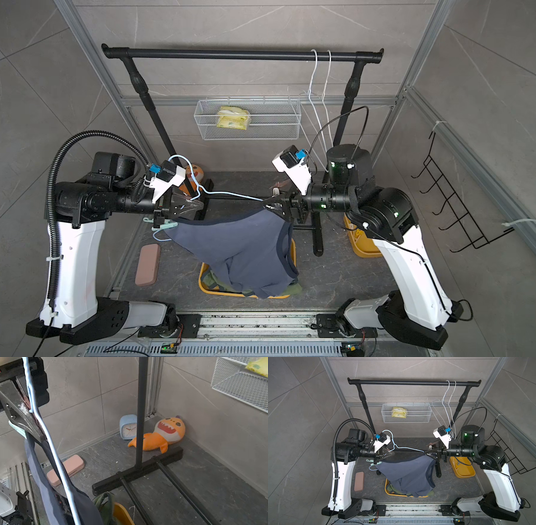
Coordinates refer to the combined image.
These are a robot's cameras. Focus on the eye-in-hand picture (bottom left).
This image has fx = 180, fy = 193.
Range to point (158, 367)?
90.3cm

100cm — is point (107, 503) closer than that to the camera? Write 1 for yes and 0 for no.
1

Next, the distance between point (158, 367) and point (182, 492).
53.8cm

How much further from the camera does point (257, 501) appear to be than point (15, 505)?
23.8cm

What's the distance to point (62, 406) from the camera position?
73.2cm

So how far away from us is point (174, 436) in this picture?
78.7cm

